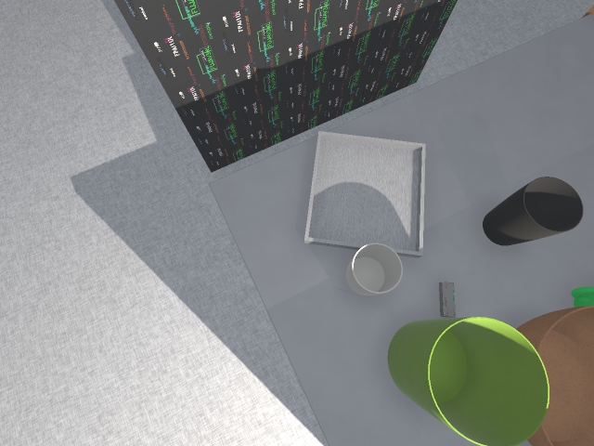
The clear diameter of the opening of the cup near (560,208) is 3.3 inches.
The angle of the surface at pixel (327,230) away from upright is 90°.
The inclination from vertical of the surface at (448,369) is 90°.
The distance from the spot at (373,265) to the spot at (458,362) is 7.9 inches.
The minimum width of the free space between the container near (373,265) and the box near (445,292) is 3.6 inches.
